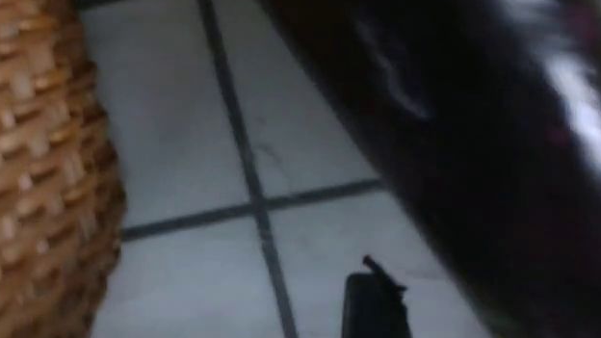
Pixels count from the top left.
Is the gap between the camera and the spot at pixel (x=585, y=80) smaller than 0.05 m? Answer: no
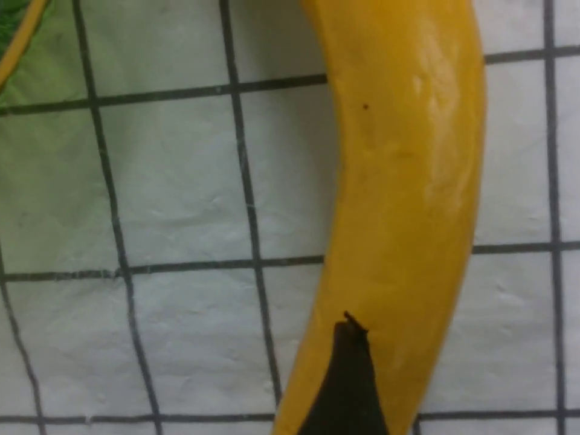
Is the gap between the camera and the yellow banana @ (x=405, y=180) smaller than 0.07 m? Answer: no
